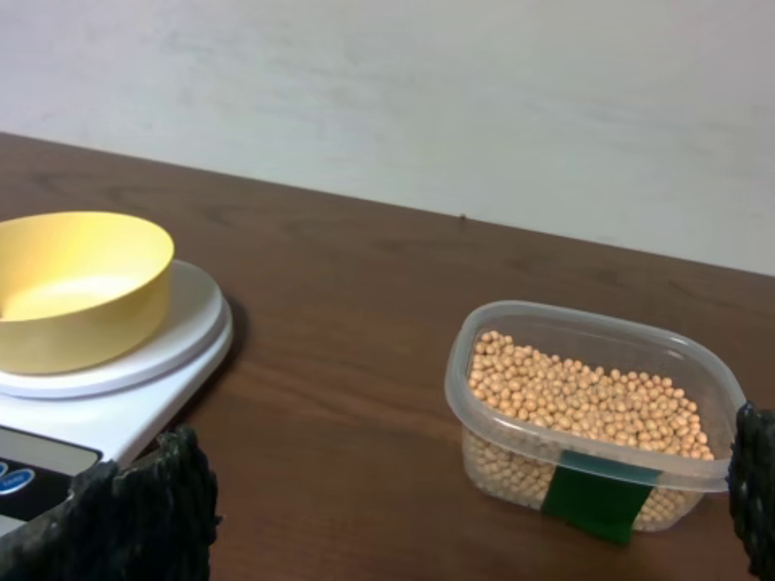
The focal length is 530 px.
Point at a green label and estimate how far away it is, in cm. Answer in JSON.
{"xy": [601, 496], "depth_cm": 25.9}
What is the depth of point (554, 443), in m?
0.238
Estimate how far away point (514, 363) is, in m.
0.308
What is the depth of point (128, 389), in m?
0.292
